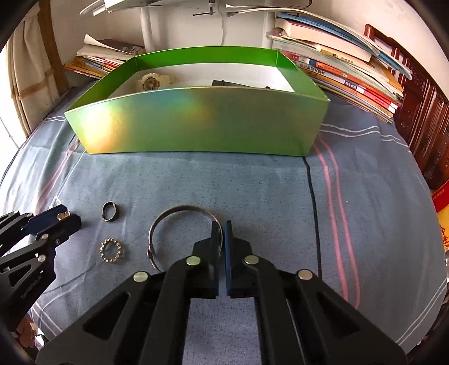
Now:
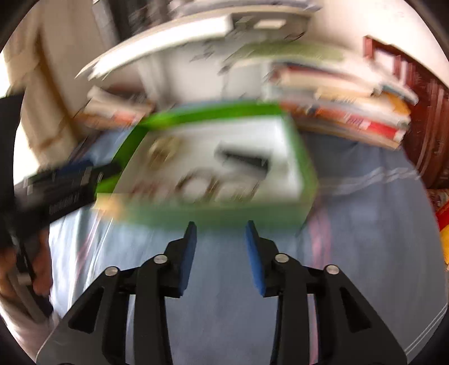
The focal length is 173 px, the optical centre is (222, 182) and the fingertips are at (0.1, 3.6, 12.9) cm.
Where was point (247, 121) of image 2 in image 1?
[245, 64]
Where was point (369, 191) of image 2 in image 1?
[368, 141]
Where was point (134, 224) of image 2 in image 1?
[111, 152]
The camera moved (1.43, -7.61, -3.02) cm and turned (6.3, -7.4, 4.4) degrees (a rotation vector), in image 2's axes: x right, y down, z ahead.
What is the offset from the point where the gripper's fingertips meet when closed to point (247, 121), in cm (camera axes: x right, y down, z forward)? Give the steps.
Same point in image 1: (245, 64)
Lens distortion: too large to triangulate
Depth by eye ≈ 31.1 cm
Right of the camera ≈ 4.8 cm
Down from the camera ≈ -11.6 cm
Offset = (right, down, depth) - fingertips = (4.8, -11.6, 31.1) - (0.1, 3.6, 12.9) = (4.7, -15.2, 18.2) cm
Would closing now pinch that exact spot? no
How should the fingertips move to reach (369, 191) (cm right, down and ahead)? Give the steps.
Same point in image 1: (368, 141)
Lens distortion: too large to triangulate
Depth by eye ≈ 19.2 cm
Right of the camera ≈ 22.6 cm
Down from the camera ≈ 1.4 cm
Offset = (right, down, depth) - fingertips = (22.6, 1.4, 19.2) - (0.1, 3.6, 12.9) = (22.5, -2.2, 6.3) cm
Would closing now pinch that exact spot? no
